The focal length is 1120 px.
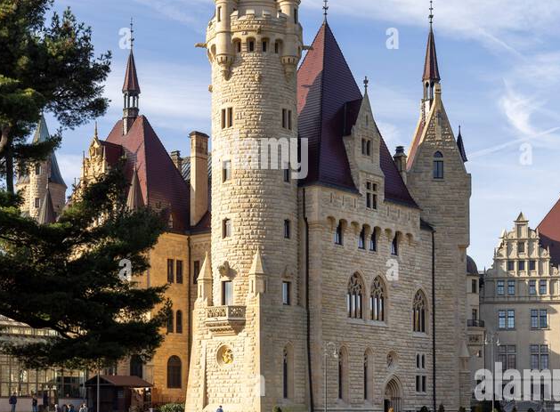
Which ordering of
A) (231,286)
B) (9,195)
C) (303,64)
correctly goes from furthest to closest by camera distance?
(303,64) → (231,286) → (9,195)

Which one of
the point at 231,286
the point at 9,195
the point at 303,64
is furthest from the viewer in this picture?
the point at 303,64

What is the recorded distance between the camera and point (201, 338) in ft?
196

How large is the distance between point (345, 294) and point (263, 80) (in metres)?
13.2

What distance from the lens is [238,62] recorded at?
59692 mm

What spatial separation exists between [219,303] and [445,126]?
23479 mm

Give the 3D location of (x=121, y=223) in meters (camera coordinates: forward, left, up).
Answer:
(35.61, 5.03, -0.57)

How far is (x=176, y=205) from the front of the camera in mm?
69211

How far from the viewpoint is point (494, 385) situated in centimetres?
8033

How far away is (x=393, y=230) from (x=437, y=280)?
19.7ft

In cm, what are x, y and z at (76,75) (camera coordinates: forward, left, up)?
(3558, 648, 416)

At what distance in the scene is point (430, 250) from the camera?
2872 inches

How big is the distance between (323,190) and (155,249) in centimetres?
1102

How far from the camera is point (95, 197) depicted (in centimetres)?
3577

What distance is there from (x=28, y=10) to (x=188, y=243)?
112 ft

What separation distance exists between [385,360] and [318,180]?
40.4 feet

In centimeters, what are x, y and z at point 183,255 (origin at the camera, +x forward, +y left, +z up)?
(6787, 582, -301)

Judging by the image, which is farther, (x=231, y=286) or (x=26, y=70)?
(x=231, y=286)

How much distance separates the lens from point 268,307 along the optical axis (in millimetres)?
58198

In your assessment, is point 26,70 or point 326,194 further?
point 326,194

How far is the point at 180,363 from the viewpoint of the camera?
2664 inches

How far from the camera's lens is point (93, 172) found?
69.3 metres

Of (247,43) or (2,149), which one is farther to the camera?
(247,43)
